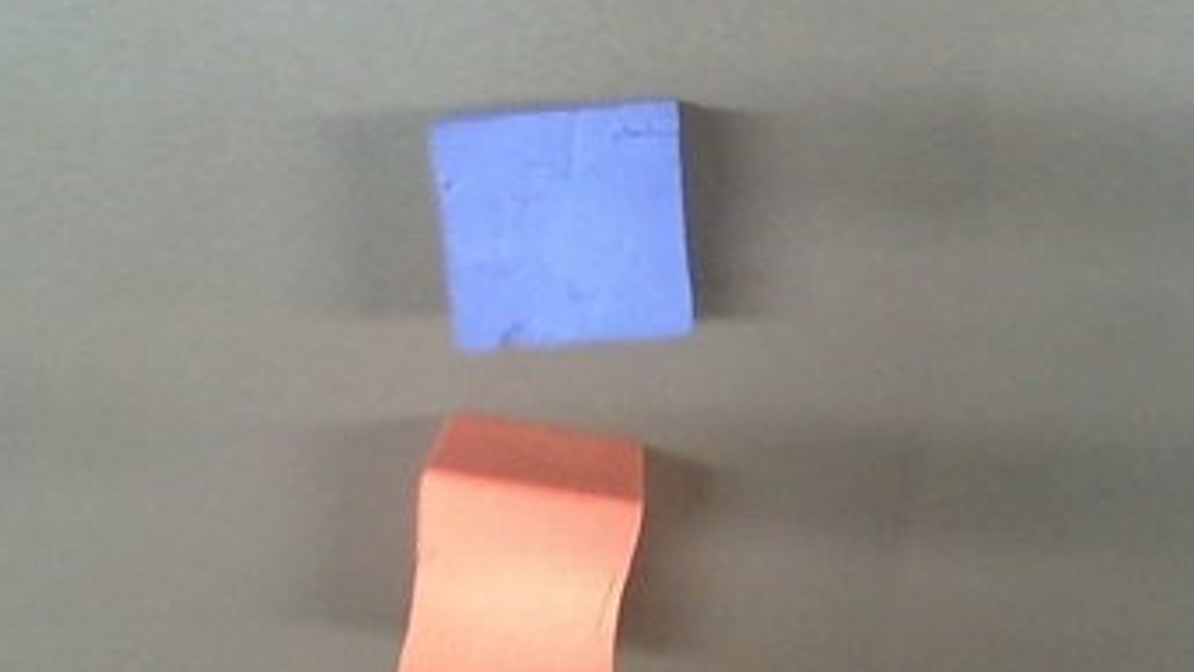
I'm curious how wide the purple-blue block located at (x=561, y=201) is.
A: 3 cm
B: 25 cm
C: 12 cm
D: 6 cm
D
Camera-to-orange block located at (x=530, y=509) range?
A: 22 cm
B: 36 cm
B
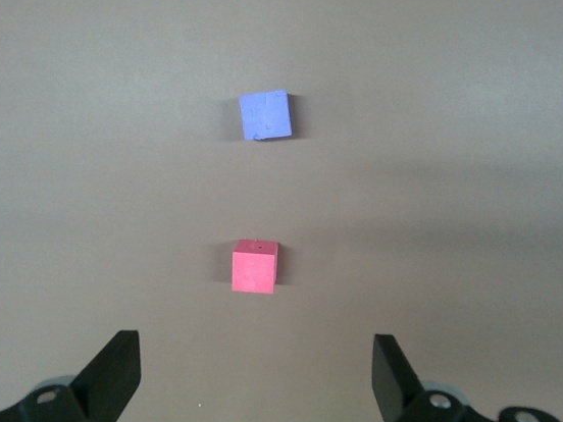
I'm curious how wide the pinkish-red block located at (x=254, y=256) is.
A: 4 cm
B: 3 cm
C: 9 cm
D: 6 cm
D
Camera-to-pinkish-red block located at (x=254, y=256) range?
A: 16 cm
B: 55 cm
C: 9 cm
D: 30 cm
B
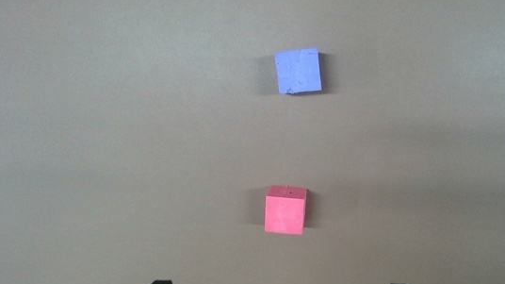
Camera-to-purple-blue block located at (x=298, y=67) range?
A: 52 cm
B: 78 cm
A
